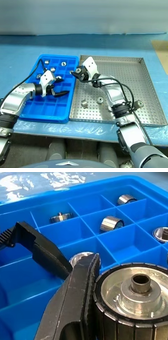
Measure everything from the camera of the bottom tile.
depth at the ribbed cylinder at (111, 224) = 0.25 m
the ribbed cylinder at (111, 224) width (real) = 0.03 m
